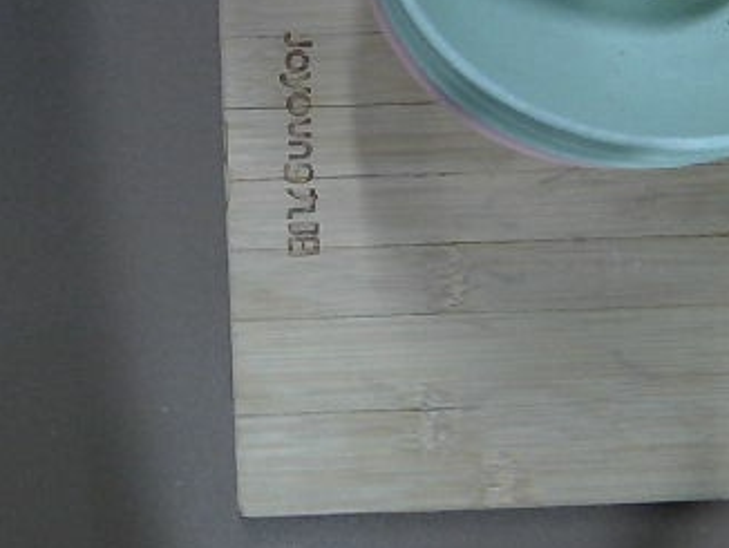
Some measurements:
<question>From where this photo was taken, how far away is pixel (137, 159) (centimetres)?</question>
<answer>Depth: 33.3 centimetres.</answer>
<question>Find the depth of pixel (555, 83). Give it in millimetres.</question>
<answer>It's about 263 millimetres away.</answer>
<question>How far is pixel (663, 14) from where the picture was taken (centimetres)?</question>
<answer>That's 27.8 centimetres.</answer>
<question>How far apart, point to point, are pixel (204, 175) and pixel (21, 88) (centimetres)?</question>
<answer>Just about 6.7 centimetres.</answer>
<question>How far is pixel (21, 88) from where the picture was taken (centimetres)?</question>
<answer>Its depth is about 32.7 centimetres.</answer>
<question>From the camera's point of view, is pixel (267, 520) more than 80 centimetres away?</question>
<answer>nope</answer>
